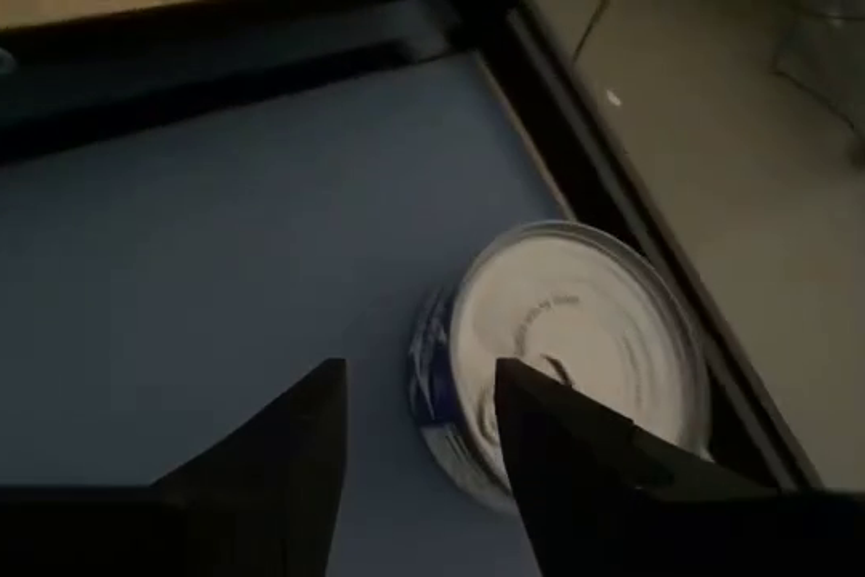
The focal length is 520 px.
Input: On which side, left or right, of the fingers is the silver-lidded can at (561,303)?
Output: Right for the silver-lidded can at (561,303).
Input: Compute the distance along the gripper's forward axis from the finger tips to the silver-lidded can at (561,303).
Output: Approximately 0.049 m.
